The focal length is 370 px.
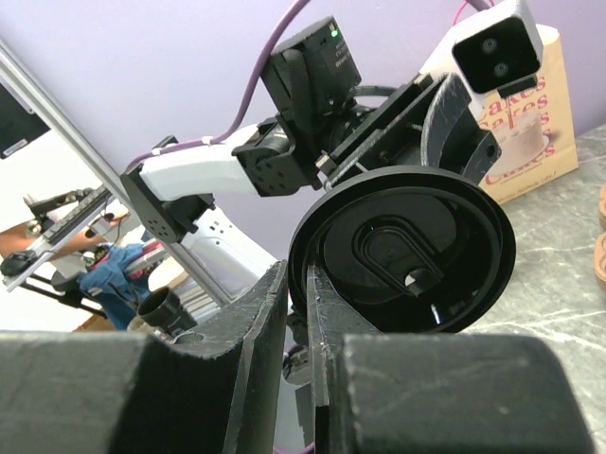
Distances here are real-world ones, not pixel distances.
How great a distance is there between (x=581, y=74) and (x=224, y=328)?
0.959m

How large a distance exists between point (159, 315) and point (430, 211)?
31.26 inches

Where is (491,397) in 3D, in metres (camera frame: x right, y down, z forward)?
(0.015, 0.014, 0.030)

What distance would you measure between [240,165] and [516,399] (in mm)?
357

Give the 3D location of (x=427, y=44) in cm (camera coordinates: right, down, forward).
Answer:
(21.9, -33.8, 69.2)

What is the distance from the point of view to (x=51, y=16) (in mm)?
600

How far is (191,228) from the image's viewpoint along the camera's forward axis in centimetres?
51.5

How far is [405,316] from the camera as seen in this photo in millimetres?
172

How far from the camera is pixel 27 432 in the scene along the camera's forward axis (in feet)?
0.095

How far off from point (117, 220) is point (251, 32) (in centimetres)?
57.1

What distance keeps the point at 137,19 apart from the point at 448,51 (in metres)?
0.579

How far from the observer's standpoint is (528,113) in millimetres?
635

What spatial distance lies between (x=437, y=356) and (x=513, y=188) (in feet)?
2.590

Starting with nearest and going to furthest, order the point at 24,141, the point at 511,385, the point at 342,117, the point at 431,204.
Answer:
the point at 511,385 < the point at 431,204 < the point at 342,117 < the point at 24,141

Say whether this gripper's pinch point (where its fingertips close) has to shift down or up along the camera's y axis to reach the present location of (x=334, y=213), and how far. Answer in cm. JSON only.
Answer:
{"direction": "up", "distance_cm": 2.3}

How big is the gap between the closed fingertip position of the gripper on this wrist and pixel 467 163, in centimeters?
14.4

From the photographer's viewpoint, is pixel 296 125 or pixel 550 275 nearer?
pixel 296 125

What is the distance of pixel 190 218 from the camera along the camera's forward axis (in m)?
0.519

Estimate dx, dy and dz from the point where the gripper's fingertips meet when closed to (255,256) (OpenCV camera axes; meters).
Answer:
(-0.076, 0.029, 0.404)

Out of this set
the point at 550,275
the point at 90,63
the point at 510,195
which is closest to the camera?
the point at 550,275

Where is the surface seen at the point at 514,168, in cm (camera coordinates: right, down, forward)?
(38.3, -10.6, 69.3)

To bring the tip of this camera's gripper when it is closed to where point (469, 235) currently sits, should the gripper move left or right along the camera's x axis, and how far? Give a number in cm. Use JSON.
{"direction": "right", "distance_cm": 6.9}

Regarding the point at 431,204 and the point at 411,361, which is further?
the point at 431,204

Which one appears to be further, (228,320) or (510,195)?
(510,195)

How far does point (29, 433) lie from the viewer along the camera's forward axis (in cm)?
2.9

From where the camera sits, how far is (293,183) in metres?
0.344

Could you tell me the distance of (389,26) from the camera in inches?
26.35
